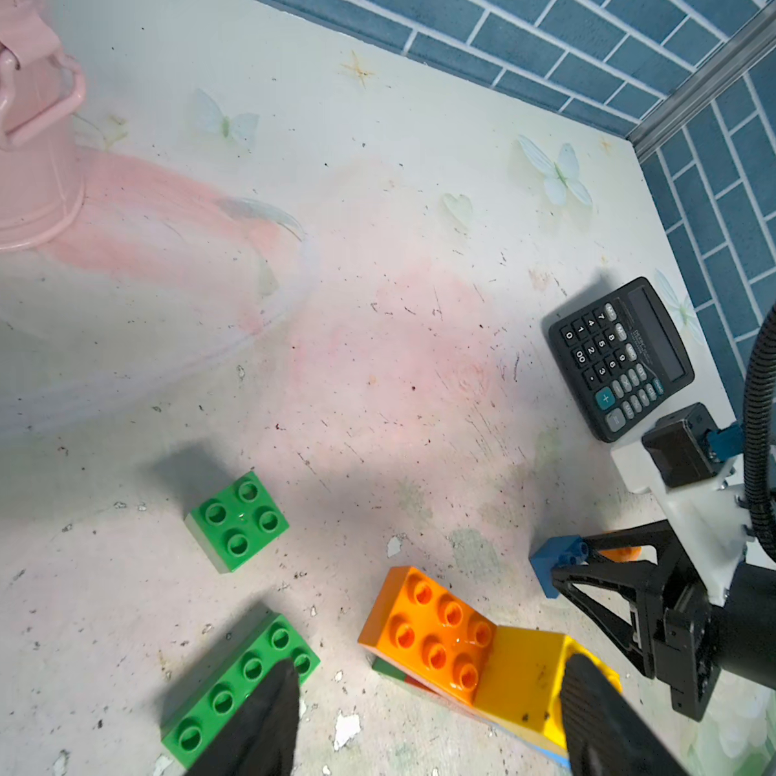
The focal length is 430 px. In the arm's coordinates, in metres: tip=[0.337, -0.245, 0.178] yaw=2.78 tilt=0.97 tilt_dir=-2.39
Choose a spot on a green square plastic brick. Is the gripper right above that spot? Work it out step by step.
Green square plastic brick: at (236, 521)
Where the gripper would land: (267, 625)
Error right in the picture ≈ -0.023 m
Error up in the picture ≈ 0.041 m
Picture right, in the arm's axes = (cos(yaw), sin(yaw)) = (cos(2.78), sin(2.78)) = (-0.935, 0.354)
Picture up, in the arm's axes = (-sin(yaw), cos(yaw)) = (-0.354, -0.935)
Move = error right * picture right + error up * picture up = -0.023 * (-0.935, 0.354) + 0.041 * (-0.354, -0.935) = (0.007, -0.046) m
New position = tip + move = (0.337, -0.245) + (0.007, -0.046) = (0.344, -0.291) m
Length of the move = sqrt(0.007^2 + (-0.046)^2) = 0.047 m
Lined up (within 0.02 m)? 0.047 >= 0.02, so no
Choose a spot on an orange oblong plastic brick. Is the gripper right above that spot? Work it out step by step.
Orange oblong plastic brick: at (421, 632)
Where the gripper would land: (267, 625)
Error right in the picture ≈ 0.040 m
Error up in the picture ≈ -0.001 m
Picture right, in the arm's axes = (cos(yaw), sin(yaw)) = (cos(2.78), sin(2.78)) = (-0.935, 0.354)
Picture up, in the arm's axes = (-sin(yaw), cos(yaw)) = (-0.354, -0.935)
Move = error right * picture right + error up * picture up = 0.040 * (-0.935, 0.354) + (-0.001) * (-0.354, -0.935) = (-0.037, 0.015) m
New position = tip + move = (0.337, -0.245) + (-0.037, 0.015) = (0.300, -0.230) m
Length of the move = sqrt((-0.037)^2 + 0.015^2) = 0.040 m
Lined up (within 0.02 m)? 0.040 >= 0.02, so no
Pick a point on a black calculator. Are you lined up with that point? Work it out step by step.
Black calculator: at (615, 346)
Where the gripper would land: (267, 625)
Error right in the picture ≈ 0.305 m
Error up in the picture ≈ 0.225 m
Picture right, in the arm's axes = (cos(yaw), sin(yaw)) = (cos(2.78), sin(2.78)) = (-0.935, 0.354)
Picture up, in the arm's axes = (-sin(yaw), cos(yaw)) = (-0.354, -0.935)
Move = error right * picture right + error up * picture up = 0.305 * (-0.935, 0.354) + 0.225 * (-0.354, -0.935) = (-0.365, -0.102) m
New position = tip + move = (0.337, -0.245) + (-0.365, -0.102) = (-0.028, -0.347) m
Length of the move = sqrt((-0.365)^2 + (-0.102)^2) = 0.379 m
Lined up (within 0.02 m)? 0.379 >= 0.02, so no
